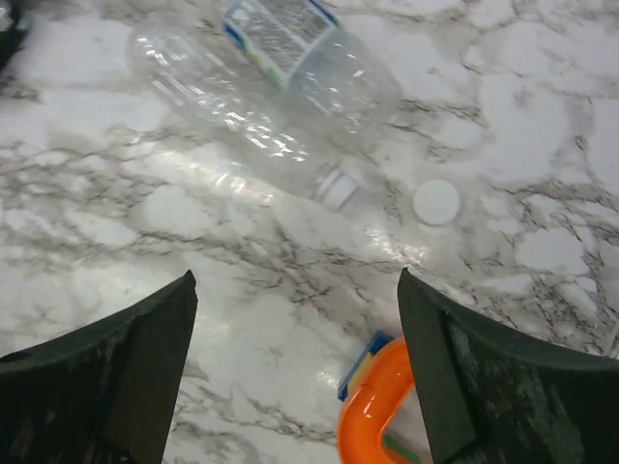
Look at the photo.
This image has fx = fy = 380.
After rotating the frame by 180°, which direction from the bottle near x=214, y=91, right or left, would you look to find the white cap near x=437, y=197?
Left.

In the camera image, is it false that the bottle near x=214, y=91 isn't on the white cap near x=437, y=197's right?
No.

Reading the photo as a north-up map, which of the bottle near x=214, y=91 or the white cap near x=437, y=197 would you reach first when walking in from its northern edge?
The bottle.

